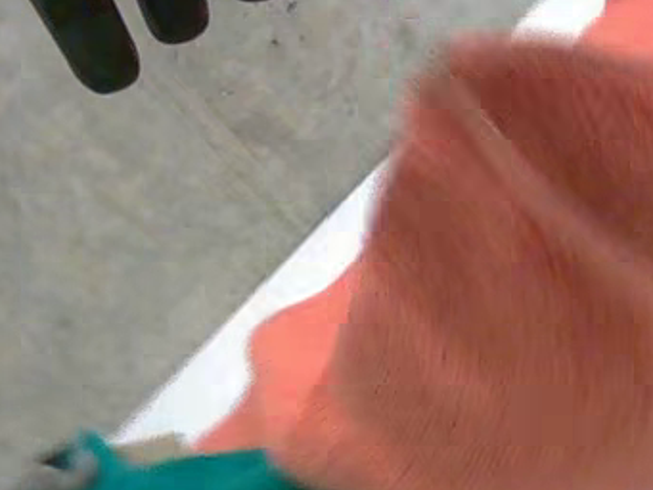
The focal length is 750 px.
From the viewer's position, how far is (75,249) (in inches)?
25.45

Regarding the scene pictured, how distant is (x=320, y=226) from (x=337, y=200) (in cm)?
3.4

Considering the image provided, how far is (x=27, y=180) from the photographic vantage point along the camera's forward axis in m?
0.631

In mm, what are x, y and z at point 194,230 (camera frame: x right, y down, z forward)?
(-116, -13, 683)

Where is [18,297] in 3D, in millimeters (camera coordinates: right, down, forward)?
(-248, 43, 631)

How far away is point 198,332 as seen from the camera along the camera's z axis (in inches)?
27.01

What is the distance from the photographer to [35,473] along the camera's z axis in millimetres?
386

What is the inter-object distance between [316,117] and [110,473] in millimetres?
402

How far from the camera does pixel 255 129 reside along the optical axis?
27.62 inches

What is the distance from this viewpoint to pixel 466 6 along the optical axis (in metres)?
0.783

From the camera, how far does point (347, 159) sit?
73.6cm

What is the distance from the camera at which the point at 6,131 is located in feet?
2.047

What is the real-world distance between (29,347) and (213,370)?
0.155m

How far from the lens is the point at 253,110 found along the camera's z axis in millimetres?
700

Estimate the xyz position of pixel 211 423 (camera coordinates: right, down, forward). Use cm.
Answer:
(-7.6, 12.1, 51.5)

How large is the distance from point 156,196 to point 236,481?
401 mm

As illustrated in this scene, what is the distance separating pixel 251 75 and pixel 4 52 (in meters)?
0.204

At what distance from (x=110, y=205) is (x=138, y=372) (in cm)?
14.6
